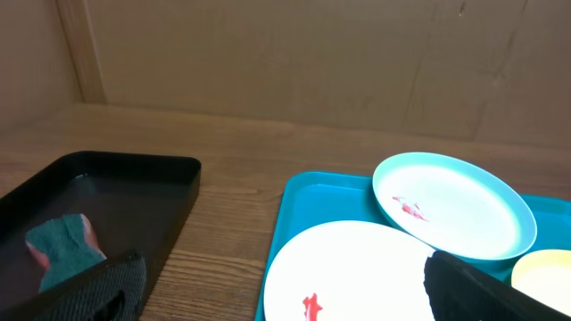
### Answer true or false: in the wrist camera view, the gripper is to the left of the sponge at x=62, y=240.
False

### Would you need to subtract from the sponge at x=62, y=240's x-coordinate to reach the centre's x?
No

